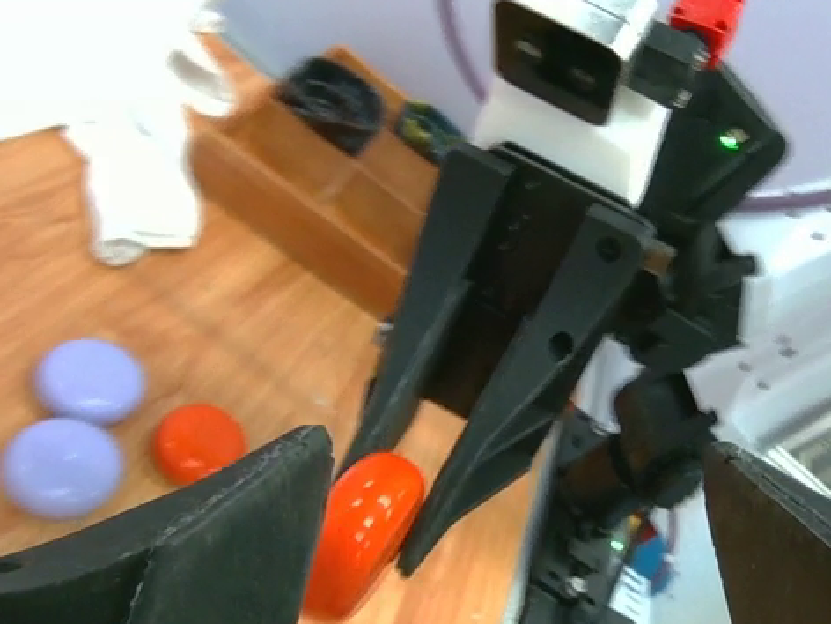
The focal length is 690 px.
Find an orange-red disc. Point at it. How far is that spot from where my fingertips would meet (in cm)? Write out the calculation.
Where the fingertips would meet: at (510, 446), depth ≈ 14.9 cm
Orange-red disc: at (375, 496), depth ≈ 18.2 cm
Ahead = object depth - fingertip depth = 18.2 - 14.9 = 3.3 cm
Right of the fingertips ≈ -3.6 cm
Down from the fingertips ≈ 1.7 cm
Straight-line distance = √(ahead² + right² + down²) = √(3.3² + (-3.6)² + 1.7²) = 5.2 cm
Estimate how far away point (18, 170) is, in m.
0.41
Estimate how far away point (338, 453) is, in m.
0.45
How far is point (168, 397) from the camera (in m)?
0.39
